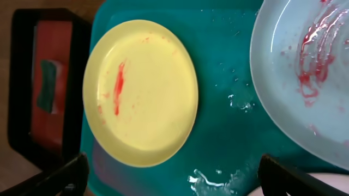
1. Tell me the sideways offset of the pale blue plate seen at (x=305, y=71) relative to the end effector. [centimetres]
11.5 right
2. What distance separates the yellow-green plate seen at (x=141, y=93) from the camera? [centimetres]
24.4
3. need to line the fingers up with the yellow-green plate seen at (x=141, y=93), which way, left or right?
left
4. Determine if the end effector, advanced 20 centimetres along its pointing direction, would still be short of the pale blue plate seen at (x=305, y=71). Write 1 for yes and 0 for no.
0
